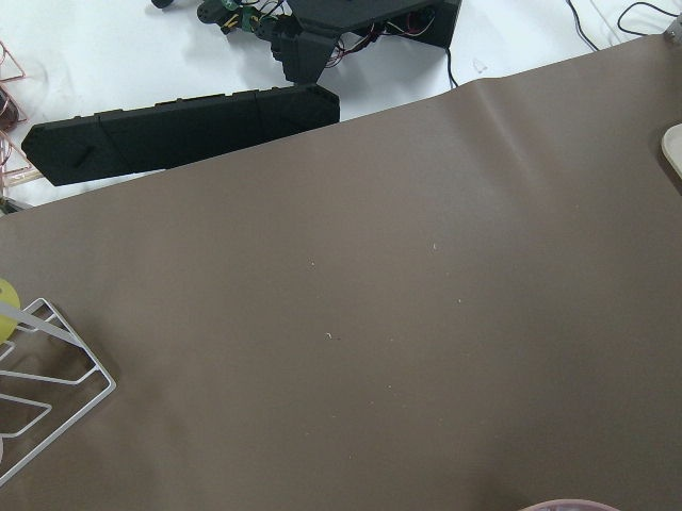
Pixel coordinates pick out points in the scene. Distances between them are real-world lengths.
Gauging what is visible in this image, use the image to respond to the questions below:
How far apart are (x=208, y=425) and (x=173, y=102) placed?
15.34 inches

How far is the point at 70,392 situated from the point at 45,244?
177 mm

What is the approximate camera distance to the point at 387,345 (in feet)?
1.790

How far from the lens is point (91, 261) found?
0.566m

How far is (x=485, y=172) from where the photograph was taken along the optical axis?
0.630 metres

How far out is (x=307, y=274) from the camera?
1.877 feet

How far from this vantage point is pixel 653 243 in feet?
1.983

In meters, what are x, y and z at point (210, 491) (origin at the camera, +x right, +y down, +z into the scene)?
(-0.129, 0.229, 0.485)

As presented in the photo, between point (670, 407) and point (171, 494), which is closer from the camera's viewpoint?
point (171, 494)

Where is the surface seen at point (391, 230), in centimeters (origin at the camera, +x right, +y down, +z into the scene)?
(6.0, -3.4, 59.6)

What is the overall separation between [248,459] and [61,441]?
19.0cm

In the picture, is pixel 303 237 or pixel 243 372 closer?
pixel 243 372

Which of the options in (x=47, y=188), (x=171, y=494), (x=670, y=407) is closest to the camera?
(x=171, y=494)

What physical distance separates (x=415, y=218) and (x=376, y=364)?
184mm

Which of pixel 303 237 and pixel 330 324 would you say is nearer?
pixel 330 324

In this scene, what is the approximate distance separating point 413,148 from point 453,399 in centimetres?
31.4

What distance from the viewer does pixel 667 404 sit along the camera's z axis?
535mm

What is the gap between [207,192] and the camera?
0.604 meters

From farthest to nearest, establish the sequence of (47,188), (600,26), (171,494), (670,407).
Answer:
1. (600,26)
2. (47,188)
3. (670,407)
4. (171,494)

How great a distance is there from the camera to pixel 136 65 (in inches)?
31.25

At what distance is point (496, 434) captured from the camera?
0.516 metres

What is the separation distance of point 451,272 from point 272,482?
299 millimetres

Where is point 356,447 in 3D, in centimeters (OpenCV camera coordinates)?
(1.5, 19.3, 50.6)
